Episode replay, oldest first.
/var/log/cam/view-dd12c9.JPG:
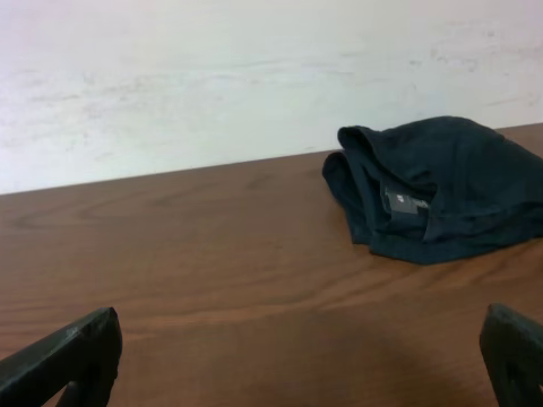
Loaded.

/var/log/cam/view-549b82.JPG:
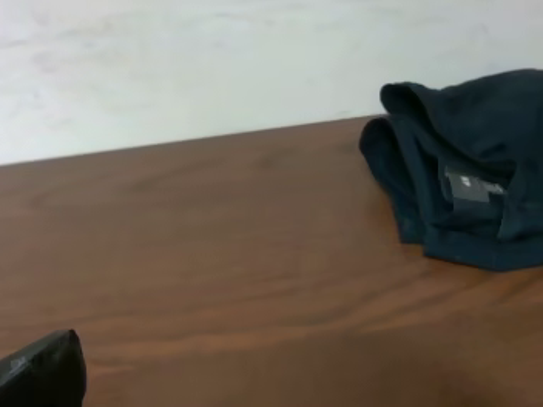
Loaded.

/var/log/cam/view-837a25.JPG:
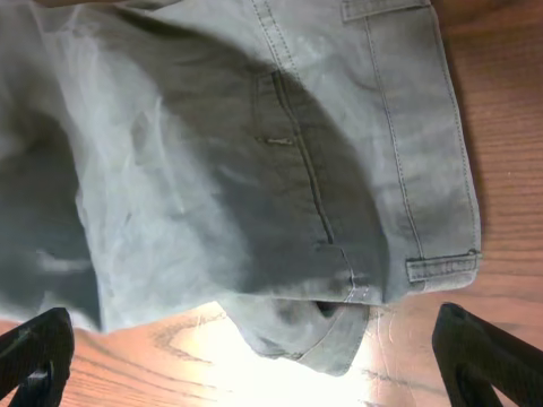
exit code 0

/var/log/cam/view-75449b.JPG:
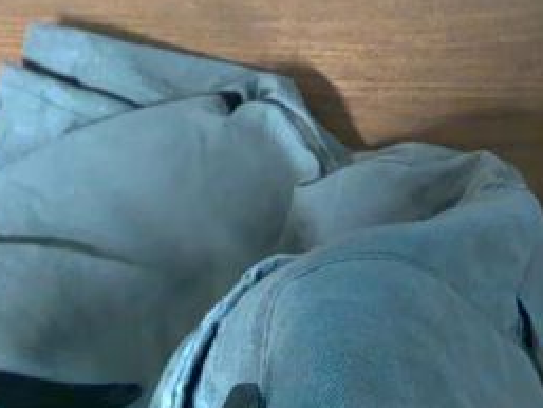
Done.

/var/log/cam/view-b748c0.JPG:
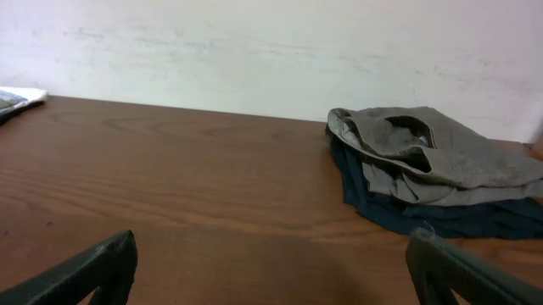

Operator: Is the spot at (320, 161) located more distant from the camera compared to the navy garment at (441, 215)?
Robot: yes
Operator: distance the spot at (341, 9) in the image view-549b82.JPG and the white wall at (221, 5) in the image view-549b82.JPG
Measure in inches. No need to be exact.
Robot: 5
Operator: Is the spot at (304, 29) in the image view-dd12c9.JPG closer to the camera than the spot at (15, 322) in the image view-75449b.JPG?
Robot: no
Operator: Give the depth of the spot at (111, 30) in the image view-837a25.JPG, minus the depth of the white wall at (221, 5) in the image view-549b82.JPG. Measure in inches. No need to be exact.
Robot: -12
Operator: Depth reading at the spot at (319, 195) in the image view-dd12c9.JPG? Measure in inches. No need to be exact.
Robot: 20
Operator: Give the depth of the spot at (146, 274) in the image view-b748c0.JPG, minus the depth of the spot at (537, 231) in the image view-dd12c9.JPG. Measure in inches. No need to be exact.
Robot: -3
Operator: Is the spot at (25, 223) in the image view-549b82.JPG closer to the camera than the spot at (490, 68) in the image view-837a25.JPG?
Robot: no
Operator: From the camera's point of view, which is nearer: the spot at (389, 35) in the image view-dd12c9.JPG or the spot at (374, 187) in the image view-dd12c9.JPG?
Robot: spot at (374, 187) in the image view-dd12c9.JPG
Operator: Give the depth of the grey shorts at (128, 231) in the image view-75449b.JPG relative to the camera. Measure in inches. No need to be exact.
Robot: 16
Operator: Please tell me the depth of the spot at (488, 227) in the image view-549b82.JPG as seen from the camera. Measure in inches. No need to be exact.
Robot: 14
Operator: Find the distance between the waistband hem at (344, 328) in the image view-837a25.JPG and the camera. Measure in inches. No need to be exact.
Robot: 10
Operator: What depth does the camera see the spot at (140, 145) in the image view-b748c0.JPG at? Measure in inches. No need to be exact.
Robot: 19
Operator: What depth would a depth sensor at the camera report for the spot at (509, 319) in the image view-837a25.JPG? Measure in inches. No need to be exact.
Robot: 9
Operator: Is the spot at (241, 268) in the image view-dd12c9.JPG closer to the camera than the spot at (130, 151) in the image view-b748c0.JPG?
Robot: yes
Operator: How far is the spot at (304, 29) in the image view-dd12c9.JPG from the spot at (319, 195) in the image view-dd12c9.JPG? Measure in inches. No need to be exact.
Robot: 10
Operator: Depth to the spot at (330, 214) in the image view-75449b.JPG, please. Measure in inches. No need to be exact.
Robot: 14
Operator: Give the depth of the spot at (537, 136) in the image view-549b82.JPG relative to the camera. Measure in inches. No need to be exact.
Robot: 16
